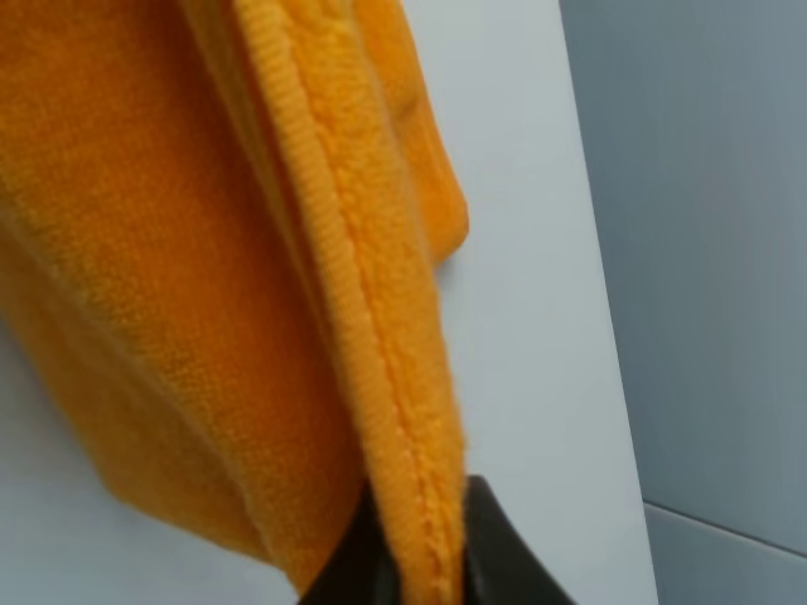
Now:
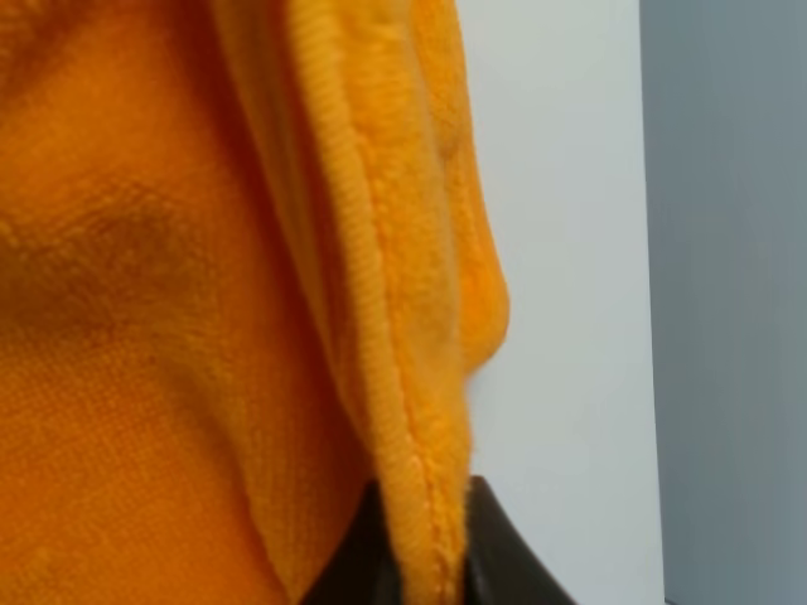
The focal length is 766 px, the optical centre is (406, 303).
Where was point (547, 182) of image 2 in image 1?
[502, 111]
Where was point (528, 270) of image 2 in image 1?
[493, 177]
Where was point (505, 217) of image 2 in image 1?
[470, 136]
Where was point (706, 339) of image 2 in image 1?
[674, 258]
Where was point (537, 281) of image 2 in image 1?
[501, 187]
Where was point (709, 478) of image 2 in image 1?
[690, 381]
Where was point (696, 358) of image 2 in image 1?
[668, 276]
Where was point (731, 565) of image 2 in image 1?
[719, 458]
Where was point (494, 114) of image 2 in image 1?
[454, 60]
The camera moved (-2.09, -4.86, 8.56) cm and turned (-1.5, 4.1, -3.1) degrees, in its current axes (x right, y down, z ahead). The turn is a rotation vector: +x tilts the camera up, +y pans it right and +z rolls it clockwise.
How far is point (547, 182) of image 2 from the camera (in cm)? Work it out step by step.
Match in image 1: (502, 111)
Lens distortion: small
Without the rotation = (502, 111) rotated by (1.5, -4.1, 3.1) degrees = (458, 95)
Shift in x = 458 - 547 = -89 px
Pixels from centre = 458 - 406 = 52 px
Depth = (focal length * move right - pixels from centre * move ahead) / shift = (766 * (-2.09) - 52 * 8.56) / (-89) = (-1600.94 - 445.12) / (-89) = -2046.06 / (-89) = 23.0 cm
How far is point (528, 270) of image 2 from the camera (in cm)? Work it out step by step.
Match in image 1: (493, 177)
Lens distortion: small
Without the rotation = (493, 177) rotated by (1.5, -4.1, 3.1) degrees = (445, 161)
Shift in y = 161 - 270 = -109 px
Pixels from centre = 161 - 303 = -142 px
Depth = (focal length * move down - pixels from centre * move ahead) / shift = (766 * (-4.86) - (-142) * 8.56) / (-109) = (-3722.76 - (-1215.52)) / (-109) = -2507.24 / (-109) = 23.0 cm
